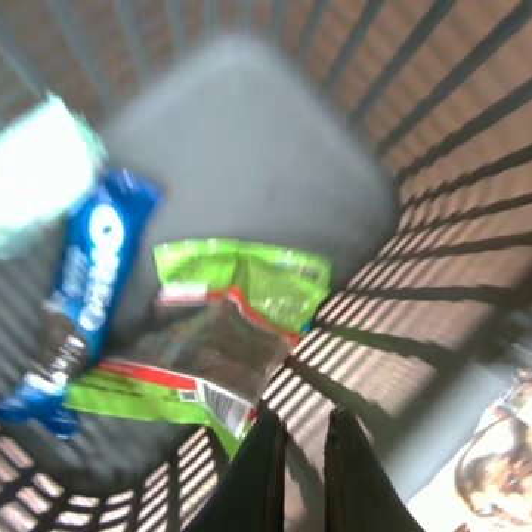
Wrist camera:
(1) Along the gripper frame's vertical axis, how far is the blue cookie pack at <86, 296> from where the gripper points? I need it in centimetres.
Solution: down by 9.6 centimetres
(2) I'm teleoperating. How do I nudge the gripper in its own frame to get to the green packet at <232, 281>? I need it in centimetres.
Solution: left by 5.0 centimetres, down by 9.4 centimetres and forward by 24.5 centimetres
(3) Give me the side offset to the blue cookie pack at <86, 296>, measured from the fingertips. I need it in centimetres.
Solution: left by 15.2 centimetres
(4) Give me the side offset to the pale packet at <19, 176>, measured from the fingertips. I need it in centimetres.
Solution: left by 18.2 centimetres
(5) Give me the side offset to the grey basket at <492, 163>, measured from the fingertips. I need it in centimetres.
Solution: right by 12.0 centimetres
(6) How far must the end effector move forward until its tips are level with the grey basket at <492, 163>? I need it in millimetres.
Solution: about 227 millimetres
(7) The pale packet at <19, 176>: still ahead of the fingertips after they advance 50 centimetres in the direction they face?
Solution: nope
